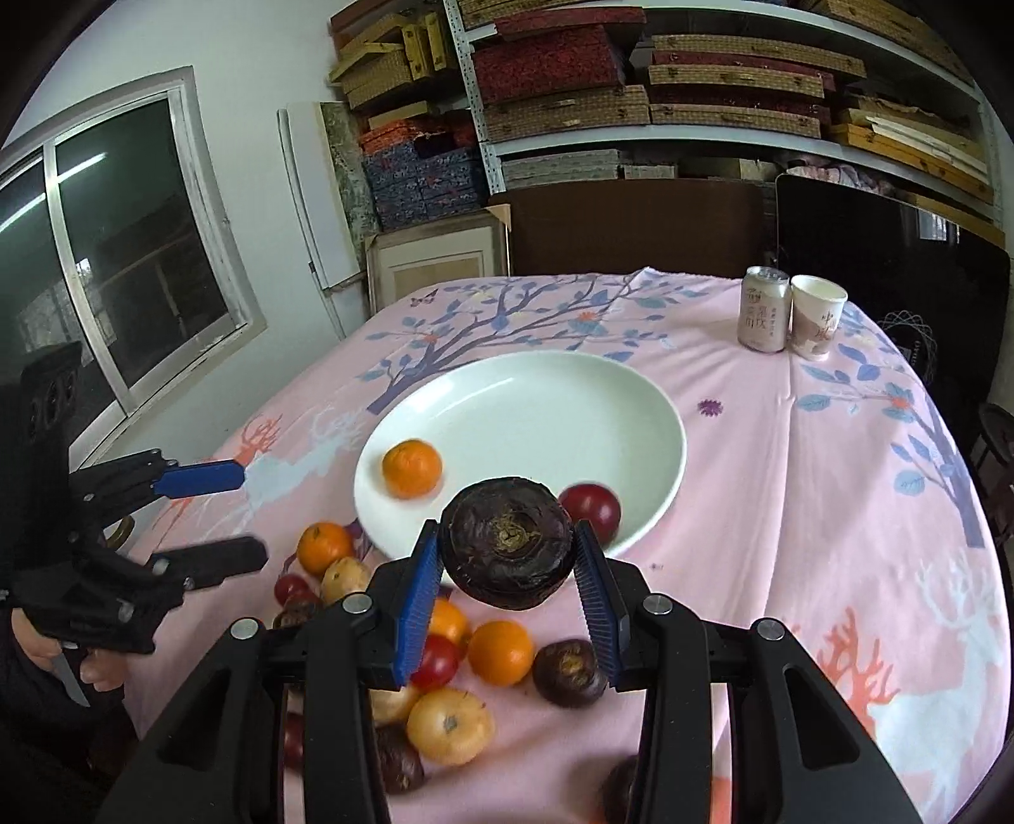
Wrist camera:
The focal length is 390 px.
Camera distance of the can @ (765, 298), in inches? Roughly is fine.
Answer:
The camera depth at the can @ (765, 298) is 14 inches.
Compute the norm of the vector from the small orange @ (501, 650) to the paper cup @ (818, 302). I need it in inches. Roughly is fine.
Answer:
The small orange @ (501, 650) and the paper cup @ (818, 302) sit about 17 inches from each other.
